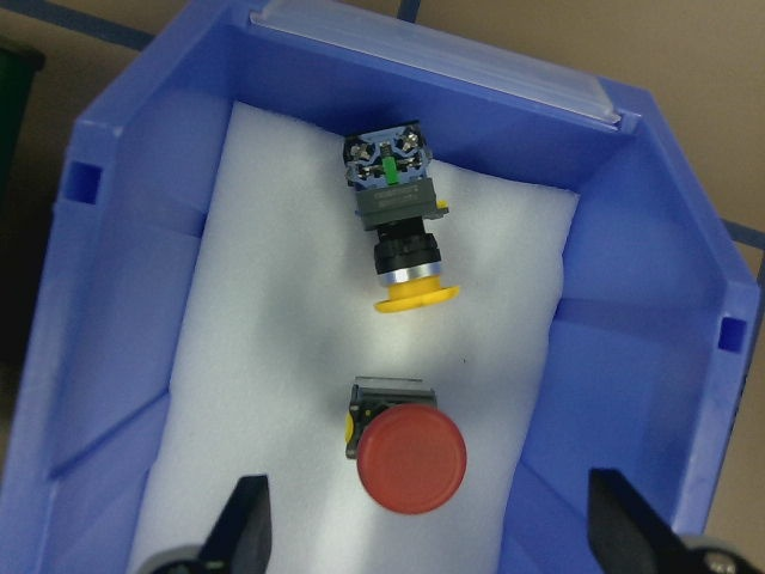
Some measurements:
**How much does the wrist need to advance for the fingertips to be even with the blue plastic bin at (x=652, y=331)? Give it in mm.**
46 millimeters

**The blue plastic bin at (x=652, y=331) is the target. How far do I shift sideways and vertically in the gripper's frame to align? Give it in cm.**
right 8.5 centimeters and up 3.7 centimeters

